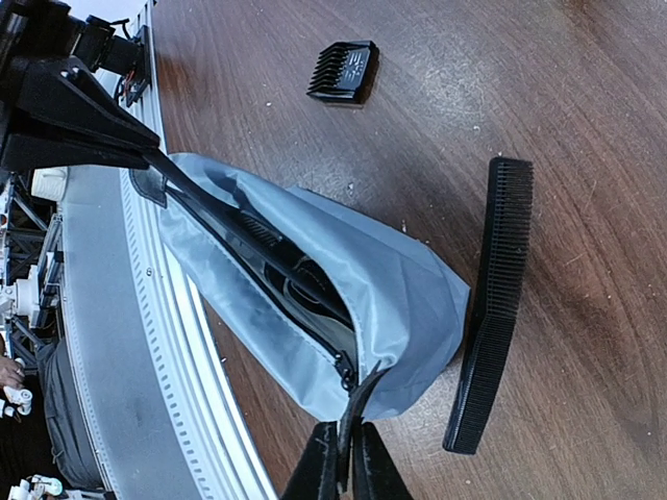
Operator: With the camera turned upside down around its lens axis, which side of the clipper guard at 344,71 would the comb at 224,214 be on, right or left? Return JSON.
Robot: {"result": "right"}
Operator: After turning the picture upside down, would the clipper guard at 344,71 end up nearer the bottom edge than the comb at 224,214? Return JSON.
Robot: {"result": "yes"}
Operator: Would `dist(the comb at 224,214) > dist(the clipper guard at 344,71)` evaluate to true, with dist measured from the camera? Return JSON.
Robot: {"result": "no"}
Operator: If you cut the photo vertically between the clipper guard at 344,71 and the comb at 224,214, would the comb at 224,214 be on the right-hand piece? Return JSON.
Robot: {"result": "no"}
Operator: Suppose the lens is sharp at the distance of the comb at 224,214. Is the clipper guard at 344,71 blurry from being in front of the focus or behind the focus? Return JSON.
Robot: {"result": "behind the focus"}
